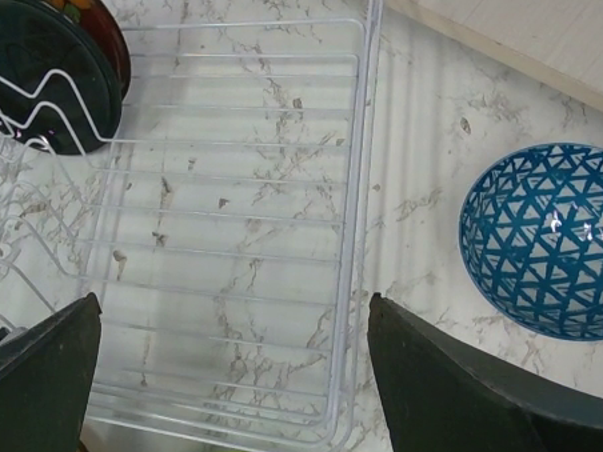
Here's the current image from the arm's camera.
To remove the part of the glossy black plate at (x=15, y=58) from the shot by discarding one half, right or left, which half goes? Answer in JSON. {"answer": "left"}
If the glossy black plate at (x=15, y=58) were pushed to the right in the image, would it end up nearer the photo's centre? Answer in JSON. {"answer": "yes"}
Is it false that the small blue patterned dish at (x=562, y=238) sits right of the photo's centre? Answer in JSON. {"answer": "no"}
